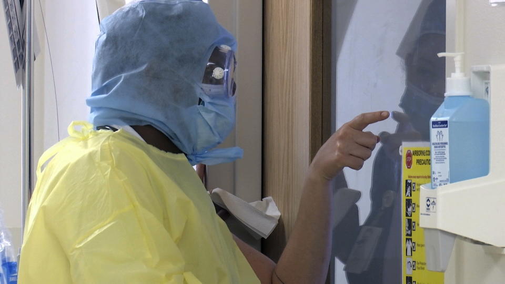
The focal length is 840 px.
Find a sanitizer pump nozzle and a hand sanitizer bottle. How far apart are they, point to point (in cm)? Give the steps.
Sanitizer pump nozzle: at (457, 77), depth ~ 132.4 cm
Hand sanitizer bottle: at (459, 132), depth ~ 129.7 cm
Gap across the image ~ 8.7 cm
Depth gap = 132.4 - 129.7 = 2.7 cm
Distance = sqrt(gap across the image**2 + depth gap**2) = sqrt(8.7**2 + 2.7**2) = 9.1 cm
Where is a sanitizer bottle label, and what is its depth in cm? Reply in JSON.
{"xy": [440, 153], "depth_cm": 130.7}
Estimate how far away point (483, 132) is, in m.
1.31
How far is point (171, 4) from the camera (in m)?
1.97
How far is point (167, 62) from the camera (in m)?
1.92
